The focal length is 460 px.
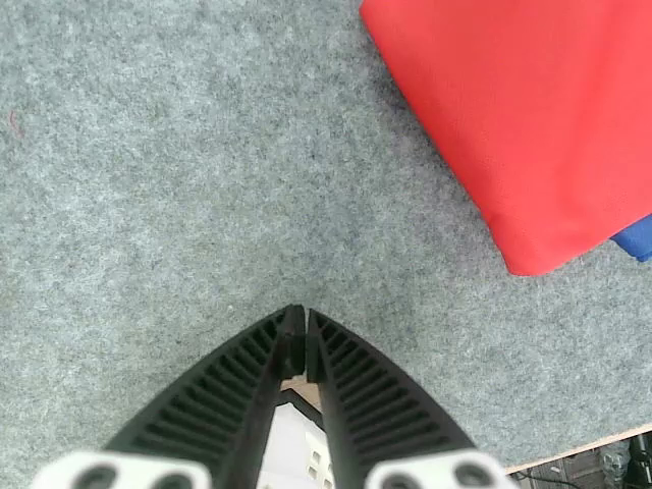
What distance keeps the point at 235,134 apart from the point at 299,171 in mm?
35

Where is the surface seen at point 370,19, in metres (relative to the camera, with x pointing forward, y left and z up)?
(0.197, -0.015, 0.096)

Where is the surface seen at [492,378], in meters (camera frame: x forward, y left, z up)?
(0.253, -0.086, -0.073)

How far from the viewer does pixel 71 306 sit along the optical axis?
0.235 metres

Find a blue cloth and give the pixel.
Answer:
[637, 239]

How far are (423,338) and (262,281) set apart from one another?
9.1cm

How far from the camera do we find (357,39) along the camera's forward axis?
0.218 meters

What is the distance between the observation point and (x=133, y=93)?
218mm

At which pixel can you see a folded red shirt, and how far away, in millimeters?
(530, 122), 196 millimeters

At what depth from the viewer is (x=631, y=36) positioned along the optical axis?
7.23 inches

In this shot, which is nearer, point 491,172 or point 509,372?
point 491,172

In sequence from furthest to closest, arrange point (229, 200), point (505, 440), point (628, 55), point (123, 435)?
point (505, 440), point (229, 200), point (628, 55), point (123, 435)

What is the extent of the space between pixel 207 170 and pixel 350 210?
0.074 metres

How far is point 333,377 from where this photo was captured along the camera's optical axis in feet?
0.347

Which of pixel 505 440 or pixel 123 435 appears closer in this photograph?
pixel 123 435

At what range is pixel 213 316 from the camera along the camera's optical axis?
0.786 ft

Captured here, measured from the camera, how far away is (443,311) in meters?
0.244

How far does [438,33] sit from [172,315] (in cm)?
18.4

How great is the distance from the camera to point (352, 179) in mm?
230
